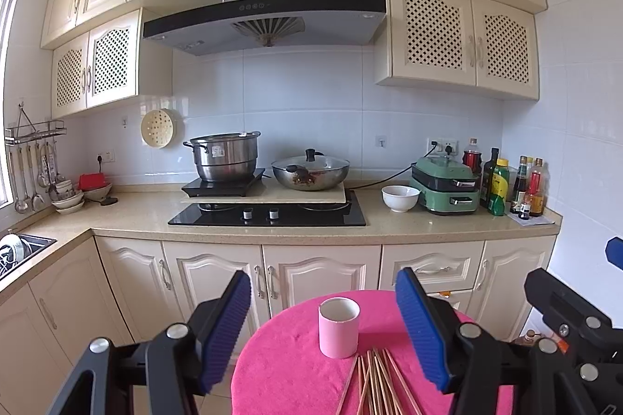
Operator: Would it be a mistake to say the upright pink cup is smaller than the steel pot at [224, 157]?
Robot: no
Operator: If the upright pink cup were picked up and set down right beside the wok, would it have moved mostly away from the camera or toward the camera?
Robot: away from the camera
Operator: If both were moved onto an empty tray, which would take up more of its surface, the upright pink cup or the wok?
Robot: the wok
